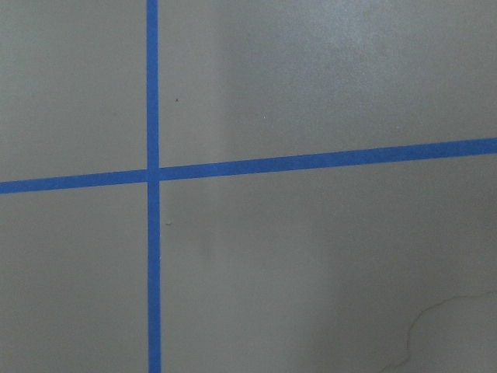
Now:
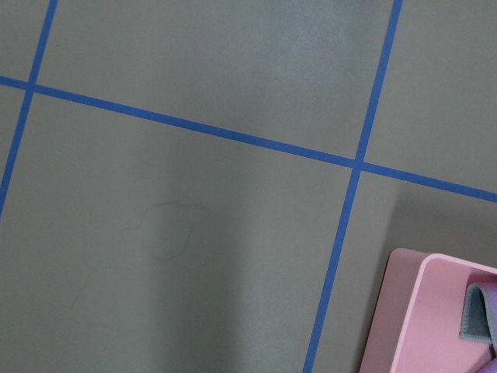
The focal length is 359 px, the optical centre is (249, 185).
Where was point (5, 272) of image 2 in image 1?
out of view
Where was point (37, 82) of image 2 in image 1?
[161, 165]
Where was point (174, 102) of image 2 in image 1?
[390, 122]
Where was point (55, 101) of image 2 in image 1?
[195, 184]
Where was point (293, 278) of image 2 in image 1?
out of view
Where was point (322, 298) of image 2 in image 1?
out of view
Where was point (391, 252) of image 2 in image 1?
out of view
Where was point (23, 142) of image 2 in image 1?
[165, 263]
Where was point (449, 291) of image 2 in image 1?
out of view
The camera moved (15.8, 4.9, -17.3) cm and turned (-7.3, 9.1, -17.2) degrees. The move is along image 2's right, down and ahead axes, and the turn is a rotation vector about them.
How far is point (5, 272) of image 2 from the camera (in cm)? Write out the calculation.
In image 1: out of view, so can't triangulate
Depth by eye ≈ 42.4 cm
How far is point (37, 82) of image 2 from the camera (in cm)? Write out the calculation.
In image 1: (161, 165)
Lens distortion: small
Without the rotation = (161, 165) rotated by (7.3, -9.1, 17.2) degrees = (114, 81)
Disparity in x = 114 − 37 = 77 px
Pixels from centre = 114 − 249 = -135 px
Depth = (focal length × move right − pixels from centre × move ahead) ÷ disparity = (359 × 15.8 − (-135) × (-17.3)) ÷ 77 = (5672.2 − 2335.5) ÷ 77 = 3336.7 ÷ 77 = 43.3 cm
